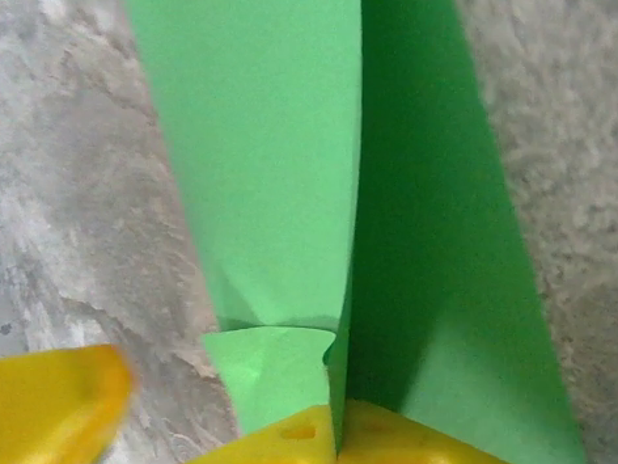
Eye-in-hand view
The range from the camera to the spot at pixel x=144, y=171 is 0.167 m.
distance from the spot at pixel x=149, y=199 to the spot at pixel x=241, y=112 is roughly 0.067 m
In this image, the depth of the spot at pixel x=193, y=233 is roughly 0.149 m.
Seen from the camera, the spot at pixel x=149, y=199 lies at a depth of 0.169 m.
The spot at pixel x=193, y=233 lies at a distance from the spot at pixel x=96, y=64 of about 0.078 m.
